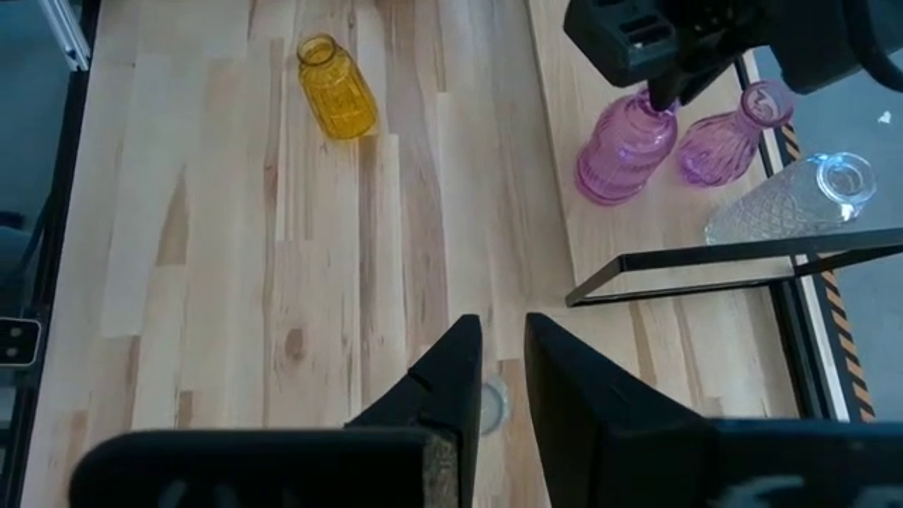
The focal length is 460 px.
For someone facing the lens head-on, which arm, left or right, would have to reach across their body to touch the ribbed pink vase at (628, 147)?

Right

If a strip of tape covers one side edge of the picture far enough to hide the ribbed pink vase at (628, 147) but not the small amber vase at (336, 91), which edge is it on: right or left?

Right

